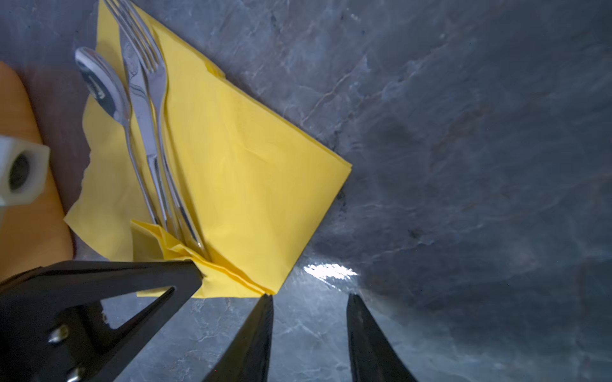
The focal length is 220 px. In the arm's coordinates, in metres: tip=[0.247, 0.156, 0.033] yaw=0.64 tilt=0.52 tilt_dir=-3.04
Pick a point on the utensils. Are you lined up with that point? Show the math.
Utensils: pixel (149, 138)
Where the gripper would land: (324, 278)
Offset right in the image ≈ -0.126 m
Offset up in the image ≈ 0.067 m
Image right, in the arm's axes = (cos(yaw), sin(yaw)) = (cos(0.64), sin(0.64)) = (0.802, 0.597)
Image up, in the arm's axes = (-sin(yaw), cos(yaw)) = (-0.597, 0.802)
Move = offset right × image right + offset up × image up = -0.126 × (0.802, 0.597) + 0.067 × (-0.597, 0.802) = (-0.141, -0.021) m
Goal = tip + move = (0.247, 0.156) + (-0.141, -0.021) = (0.106, 0.135) m
Distance to move = √((-0.141)² + (-0.021)²) = 0.143 m
Lined up (within 0.02 m)? 0.143 ≥ 0.02, so no
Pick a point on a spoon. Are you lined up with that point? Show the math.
Spoon: pixel (97, 84)
Where the gripper would land: (324, 278)
Offset right in the image ≈ -0.155 m
Offset up in the image ≈ 0.100 m
Image right, in the arm's axes = (cos(yaw), sin(yaw)) = (cos(0.64), sin(0.64)) = (0.802, 0.597)
Image up, in the arm's axes = (-sin(yaw), cos(yaw)) = (-0.597, 0.802)
Move = offset right × image right + offset up × image up = -0.155 × (0.802, 0.597) + 0.100 × (-0.597, 0.802) = (-0.184, -0.012) m
Goal = tip + move = (0.247, 0.156) + (-0.184, -0.012) = (0.063, 0.144) m
Distance to move = √((-0.184)² + (-0.012)²) = 0.184 m
Lined up (within 0.02 m)? 0.184 ≥ 0.02, so no
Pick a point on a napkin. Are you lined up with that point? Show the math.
Napkin: pixel (248, 172)
Where the gripper would land: (324, 278)
Offset right in the image ≈ -0.042 m
Offset up in the image ≈ 0.051 m
Image right, in the arm's axes = (cos(yaw), sin(yaw)) = (cos(0.64), sin(0.64)) = (0.802, 0.597)
Image up, in the arm's axes = (-sin(yaw), cos(yaw)) = (-0.597, 0.802)
Move = offset right × image right + offset up × image up = -0.042 × (0.802, 0.597) + 0.051 × (-0.597, 0.802) = (-0.064, 0.016) m
Goal = tip + move = (0.247, 0.156) + (-0.064, 0.016) = (0.183, 0.172) m
Distance to move = √((-0.064)² + 0.016²) = 0.066 m
Lined up (within 0.02 m)? 0.066 ≥ 0.02, so no
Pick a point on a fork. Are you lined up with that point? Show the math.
Fork: pixel (146, 56)
Where the gripper would land: (324, 278)
Offset right in the image ≈ -0.119 m
Offset up in the image ≈ 0.115 m
Image right, in the arm's axes = (cos(yaw), sin(yaw)) = (cos(0.64), sin(0.64)) = (0.802, 0.597)
Image up, in the arm's axes = (-sin(yaw), cos(yaw)) = (-0.597, 0.802)
Move = offset right × image right + offset up × image up = -0.119 × (0.802, 0.597) + 0.115 × (-0.597, 0.802) = (-0.164, 0.021) m
Goal = tip + move = (0.247, 0.156) + (-0.164, 0.021) = (0.083, 0.177) m
Distance to move = √((-0.164)² + 0.021²) = 0.165 m
Lined up (within 0.02 m)? 0.165 ≥ 0.02, so no
